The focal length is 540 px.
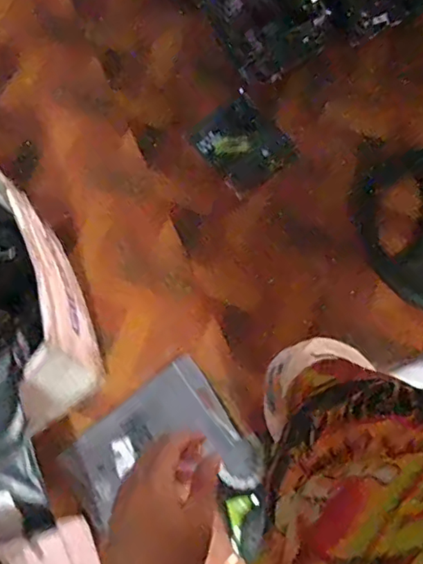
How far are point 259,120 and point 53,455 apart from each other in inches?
40.50

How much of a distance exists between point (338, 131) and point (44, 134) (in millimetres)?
860

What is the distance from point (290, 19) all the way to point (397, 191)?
1.938 feet

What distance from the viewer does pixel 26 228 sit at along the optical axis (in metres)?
1.055

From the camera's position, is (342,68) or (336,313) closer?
(336,313)

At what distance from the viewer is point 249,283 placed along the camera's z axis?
1.464m

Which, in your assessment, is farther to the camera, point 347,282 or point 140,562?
point 347,282

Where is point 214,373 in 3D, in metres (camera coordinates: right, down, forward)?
(0.008, 0.227, 1.393)

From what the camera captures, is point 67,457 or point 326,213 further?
point 326,213

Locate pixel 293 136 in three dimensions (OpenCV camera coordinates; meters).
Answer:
(0.237, -0.422, 1.535)

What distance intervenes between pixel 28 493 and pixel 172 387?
18.61 inches

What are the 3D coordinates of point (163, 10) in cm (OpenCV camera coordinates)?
(-15.6, -87.3, 166.9)

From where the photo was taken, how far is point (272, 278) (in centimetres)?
146.1

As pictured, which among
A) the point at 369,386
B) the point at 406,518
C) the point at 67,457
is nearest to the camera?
the point at 406,518

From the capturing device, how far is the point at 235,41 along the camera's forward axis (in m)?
1.564

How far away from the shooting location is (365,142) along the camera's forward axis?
4.793ft

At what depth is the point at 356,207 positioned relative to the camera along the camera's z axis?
1.492 m

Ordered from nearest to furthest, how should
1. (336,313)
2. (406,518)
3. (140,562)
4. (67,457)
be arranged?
(406,518) → (140,562) → (67,457) → (336,313)

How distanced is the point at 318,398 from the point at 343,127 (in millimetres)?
997

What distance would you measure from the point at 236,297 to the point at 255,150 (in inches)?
16.98

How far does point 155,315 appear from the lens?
4.620 feet

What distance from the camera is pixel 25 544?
3.013ft

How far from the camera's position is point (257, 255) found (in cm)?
148.0
